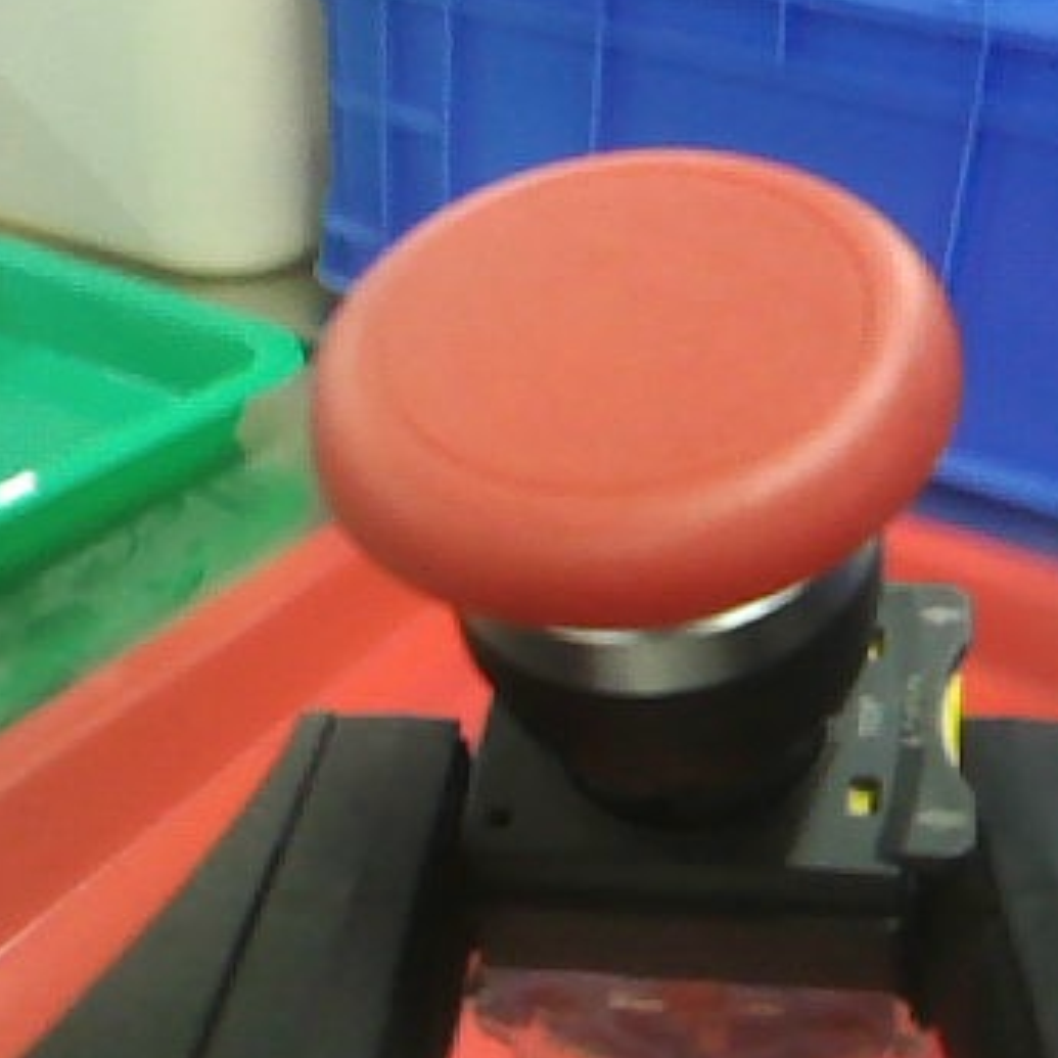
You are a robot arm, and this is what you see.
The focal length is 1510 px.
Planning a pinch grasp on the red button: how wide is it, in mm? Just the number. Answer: 37
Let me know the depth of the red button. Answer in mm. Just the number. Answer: 83
